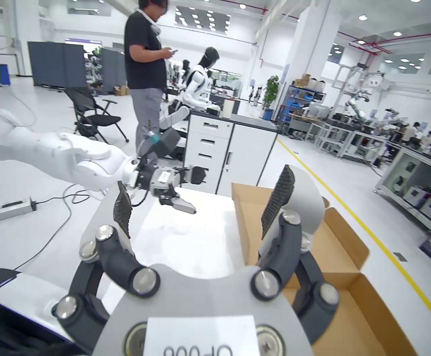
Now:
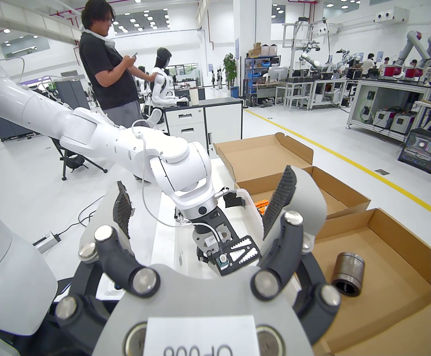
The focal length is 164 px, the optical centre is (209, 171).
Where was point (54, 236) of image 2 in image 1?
[31, 203]
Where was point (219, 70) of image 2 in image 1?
[259, 88]
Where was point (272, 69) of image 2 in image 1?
[313, 105]
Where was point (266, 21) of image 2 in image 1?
[323, 57]
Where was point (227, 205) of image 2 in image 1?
hidden
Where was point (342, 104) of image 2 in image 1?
[375, 163]
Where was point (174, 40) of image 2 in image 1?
[227, 46]
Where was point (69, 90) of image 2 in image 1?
[113, 60]
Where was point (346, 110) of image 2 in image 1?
[377, 171]
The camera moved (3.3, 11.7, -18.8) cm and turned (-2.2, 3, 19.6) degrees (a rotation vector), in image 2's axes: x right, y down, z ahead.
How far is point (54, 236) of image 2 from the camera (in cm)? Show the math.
Match in image 1: (31, 203)
Lens distortion: too large to triangulate
Estimated depth: about 133.1 cm
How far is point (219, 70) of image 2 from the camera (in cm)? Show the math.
Match in image 1: (259, 88)
Lens distortion: small
With the camera's turn undone = (259, 88) rotated by (2.2, -3, -19.6) degrees = (219, 70)
Parallax in x = 219 - 219 = 0 px, too small to triangulate
Estimated depth: about 577.8 cm
